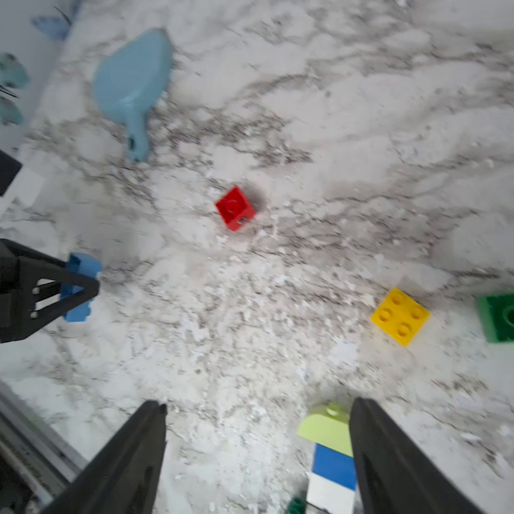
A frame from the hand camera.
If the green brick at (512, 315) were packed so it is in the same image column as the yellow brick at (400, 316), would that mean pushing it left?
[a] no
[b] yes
b
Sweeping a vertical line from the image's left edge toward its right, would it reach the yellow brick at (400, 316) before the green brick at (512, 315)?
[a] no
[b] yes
b
